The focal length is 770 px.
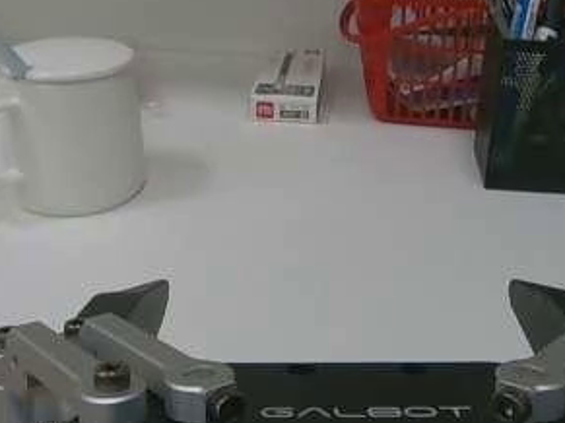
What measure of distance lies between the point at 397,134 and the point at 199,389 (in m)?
0.513

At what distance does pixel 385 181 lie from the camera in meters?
0.548

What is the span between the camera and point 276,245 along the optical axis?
0.473 m

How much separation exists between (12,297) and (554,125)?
35.6cm

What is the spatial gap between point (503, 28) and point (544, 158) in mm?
94

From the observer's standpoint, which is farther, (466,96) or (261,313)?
(466,96)

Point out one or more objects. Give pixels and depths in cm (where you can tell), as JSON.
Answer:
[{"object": "black mesh pen holder", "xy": [544, 103]}, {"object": "red basket", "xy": [435, 24], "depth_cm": 57.4}, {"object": "white mug", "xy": [66, 125], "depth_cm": 47.1}]

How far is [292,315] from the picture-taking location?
41.0 cm

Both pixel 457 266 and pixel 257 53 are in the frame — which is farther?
pixel 257 53

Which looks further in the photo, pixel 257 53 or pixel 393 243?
pixel 257 53

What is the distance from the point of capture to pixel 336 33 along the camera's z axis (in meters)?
0.781

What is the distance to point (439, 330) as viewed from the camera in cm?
39.9

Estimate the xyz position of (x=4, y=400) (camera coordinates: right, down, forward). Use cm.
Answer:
(-5.9, 4.0, 17.0)

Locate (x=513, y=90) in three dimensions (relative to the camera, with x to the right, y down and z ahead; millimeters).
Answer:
(156, -82, 506)

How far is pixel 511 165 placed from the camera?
52.9 centimetres

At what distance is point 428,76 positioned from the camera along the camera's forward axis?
2.002 feet

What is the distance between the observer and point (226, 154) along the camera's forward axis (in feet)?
1.924

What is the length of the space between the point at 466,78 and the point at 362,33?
0.303 ft
